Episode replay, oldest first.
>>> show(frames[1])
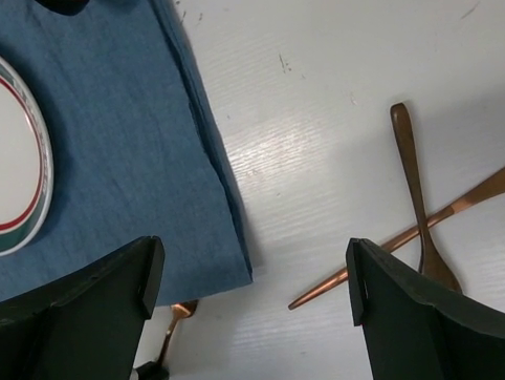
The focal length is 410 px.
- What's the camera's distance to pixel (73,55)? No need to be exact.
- 341 mm
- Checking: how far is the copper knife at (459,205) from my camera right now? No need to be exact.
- 268 mm
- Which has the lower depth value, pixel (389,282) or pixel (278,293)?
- pixel (389,282)
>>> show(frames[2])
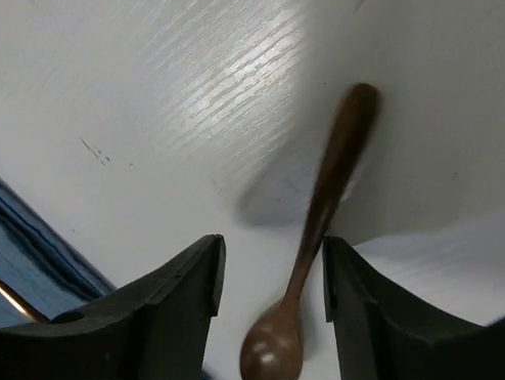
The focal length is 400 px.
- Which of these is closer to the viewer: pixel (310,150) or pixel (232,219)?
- pixel (310,150)
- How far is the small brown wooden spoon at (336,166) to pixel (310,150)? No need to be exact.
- 10 mm
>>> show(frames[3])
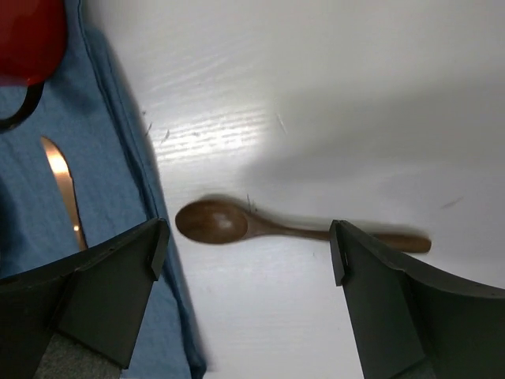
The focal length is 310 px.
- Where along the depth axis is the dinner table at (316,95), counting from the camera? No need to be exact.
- 180 mm
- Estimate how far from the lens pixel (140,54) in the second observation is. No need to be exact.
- 134 mm
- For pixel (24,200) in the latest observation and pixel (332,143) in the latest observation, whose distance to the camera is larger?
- pixel (24,200) in the latest observation
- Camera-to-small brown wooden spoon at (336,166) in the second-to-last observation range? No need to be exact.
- 128 mm
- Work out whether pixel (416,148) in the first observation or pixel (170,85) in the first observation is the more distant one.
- pixel (170,85) in the first observation
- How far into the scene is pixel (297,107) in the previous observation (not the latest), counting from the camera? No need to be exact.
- 123 mm
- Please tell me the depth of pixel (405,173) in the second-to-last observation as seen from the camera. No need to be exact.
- 122 mm
